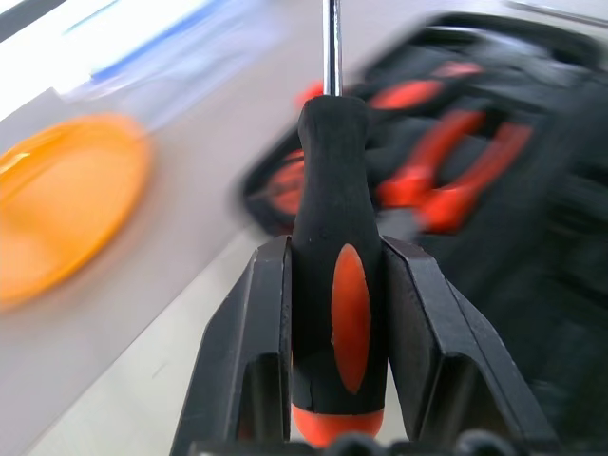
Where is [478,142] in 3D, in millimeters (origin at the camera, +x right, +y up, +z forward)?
(106, 52, 227)

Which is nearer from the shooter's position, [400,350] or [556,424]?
[400,350]

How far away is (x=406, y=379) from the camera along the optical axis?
6.9 centimetres

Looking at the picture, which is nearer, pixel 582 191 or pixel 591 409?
pixel 591 409

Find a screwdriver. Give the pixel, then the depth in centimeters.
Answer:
[333, 275], 7.8 centimeters

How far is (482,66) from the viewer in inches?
10.24

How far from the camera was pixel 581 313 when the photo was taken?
169 mm

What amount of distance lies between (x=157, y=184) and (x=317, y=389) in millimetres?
277

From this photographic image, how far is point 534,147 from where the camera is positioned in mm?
207

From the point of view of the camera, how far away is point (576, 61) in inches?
9.59

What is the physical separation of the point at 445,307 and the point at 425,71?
248mm

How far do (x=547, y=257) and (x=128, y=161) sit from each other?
0.314 metres

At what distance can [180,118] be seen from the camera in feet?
1.173

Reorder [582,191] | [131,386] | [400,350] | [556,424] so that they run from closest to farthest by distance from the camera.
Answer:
[400,350], [556,424], [582,191], [131,386]

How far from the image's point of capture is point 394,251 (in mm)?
82

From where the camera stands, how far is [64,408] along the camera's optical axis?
22.5 centimetres

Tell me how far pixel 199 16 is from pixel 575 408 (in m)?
0.379

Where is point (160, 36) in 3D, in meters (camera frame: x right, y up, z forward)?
(-0.130, 0.175, 0.338)
